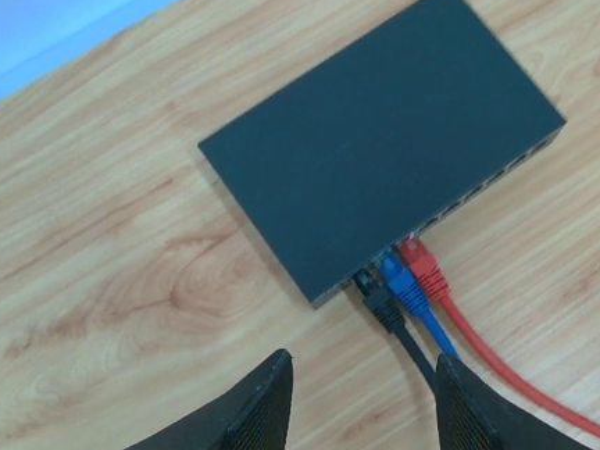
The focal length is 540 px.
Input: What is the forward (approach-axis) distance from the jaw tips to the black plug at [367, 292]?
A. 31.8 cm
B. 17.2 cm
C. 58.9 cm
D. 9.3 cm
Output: D. 9.3 cm
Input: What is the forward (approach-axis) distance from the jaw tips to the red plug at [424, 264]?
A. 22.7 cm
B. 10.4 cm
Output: B. 10.4 cm
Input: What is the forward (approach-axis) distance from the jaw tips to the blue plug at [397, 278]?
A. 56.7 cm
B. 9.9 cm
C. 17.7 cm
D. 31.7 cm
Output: B. 9.9 cm
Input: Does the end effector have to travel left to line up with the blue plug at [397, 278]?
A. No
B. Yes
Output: A. No
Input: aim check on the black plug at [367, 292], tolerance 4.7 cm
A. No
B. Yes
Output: A. No
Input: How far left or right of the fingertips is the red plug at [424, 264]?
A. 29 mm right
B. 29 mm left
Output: A. 29 mm right
